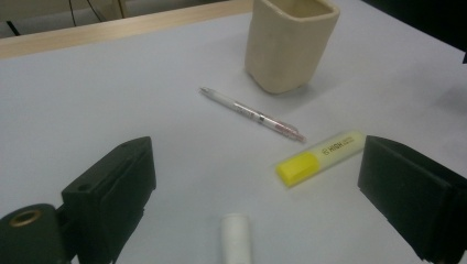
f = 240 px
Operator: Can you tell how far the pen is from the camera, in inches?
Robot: 11.2 inches
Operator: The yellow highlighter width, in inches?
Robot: 1.0 inches
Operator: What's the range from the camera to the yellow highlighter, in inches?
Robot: 10.4 inches
